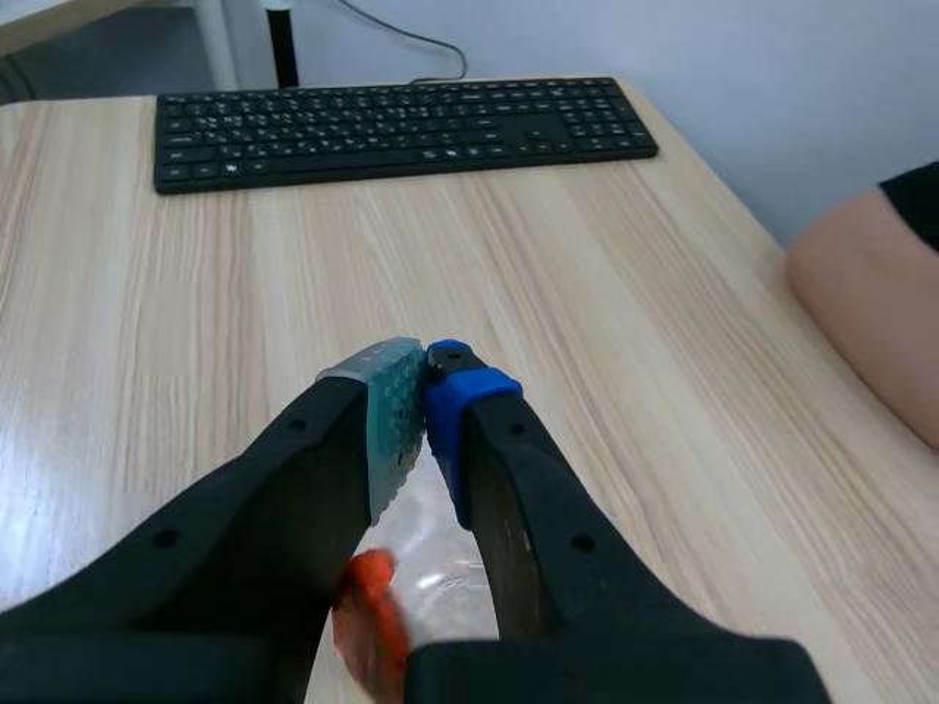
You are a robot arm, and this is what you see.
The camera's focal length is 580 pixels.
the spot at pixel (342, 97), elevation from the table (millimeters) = 18
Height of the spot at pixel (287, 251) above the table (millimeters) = 0
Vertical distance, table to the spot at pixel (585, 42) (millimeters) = 25
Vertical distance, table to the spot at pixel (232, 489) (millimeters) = 207
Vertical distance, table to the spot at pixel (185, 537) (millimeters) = 211
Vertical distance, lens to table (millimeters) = 278
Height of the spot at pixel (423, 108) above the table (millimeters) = 17
